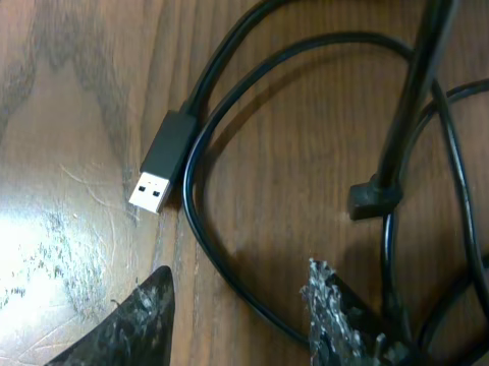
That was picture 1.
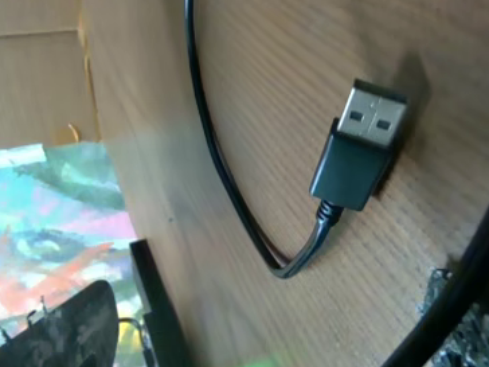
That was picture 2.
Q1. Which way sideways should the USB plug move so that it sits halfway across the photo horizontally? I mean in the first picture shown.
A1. right

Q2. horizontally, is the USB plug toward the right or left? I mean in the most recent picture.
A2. right

